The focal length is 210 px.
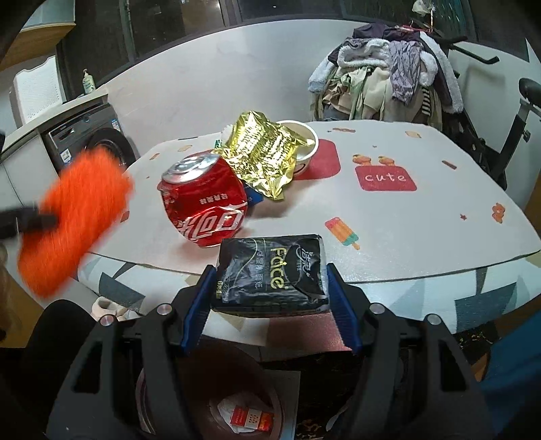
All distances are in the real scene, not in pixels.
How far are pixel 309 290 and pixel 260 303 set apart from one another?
0.99 inches

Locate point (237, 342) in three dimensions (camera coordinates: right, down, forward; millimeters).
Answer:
(-31, 116, 165)

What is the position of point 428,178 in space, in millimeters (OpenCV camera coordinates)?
(259, -63, 266)

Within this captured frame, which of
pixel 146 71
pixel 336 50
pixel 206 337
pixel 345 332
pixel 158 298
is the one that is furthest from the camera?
pixel 146 71

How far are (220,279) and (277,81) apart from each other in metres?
1.24

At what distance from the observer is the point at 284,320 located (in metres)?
0.17

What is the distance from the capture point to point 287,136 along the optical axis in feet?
0.95

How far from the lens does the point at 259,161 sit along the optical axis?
0.26 metres

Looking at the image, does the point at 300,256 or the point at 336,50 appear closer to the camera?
the point at 300,256

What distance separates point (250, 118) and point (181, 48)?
3.619 feet

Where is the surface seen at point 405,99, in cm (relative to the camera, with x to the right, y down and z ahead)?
(49.2, -42.9, 54.9)

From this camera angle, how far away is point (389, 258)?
0.601 ft

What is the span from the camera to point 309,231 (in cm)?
23.3

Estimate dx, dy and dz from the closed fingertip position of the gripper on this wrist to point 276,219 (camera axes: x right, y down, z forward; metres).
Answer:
(0.006, -0.033, 0.129)

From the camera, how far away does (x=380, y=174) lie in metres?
0.29

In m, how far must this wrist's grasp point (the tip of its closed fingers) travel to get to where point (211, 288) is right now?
0.04

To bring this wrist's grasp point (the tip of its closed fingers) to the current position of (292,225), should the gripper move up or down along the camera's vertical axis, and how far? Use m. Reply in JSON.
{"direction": "up", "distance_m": 0.026}

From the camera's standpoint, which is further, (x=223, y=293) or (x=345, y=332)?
(x=223, y=293)

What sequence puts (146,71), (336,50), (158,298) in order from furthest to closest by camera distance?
1. (146,71)
2. (336,50)
3. (158,298)

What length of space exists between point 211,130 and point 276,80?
505mm

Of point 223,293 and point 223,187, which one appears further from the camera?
point 223,187

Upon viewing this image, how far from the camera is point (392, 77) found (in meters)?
0.56

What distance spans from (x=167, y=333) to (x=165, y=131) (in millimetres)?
1404

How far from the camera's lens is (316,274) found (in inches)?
4.16

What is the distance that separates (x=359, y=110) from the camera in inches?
26.48

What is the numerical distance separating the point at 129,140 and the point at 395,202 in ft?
5.07

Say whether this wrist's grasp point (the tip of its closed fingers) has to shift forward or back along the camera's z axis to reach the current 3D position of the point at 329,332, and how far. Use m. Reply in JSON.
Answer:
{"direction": "forward", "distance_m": 0.021}
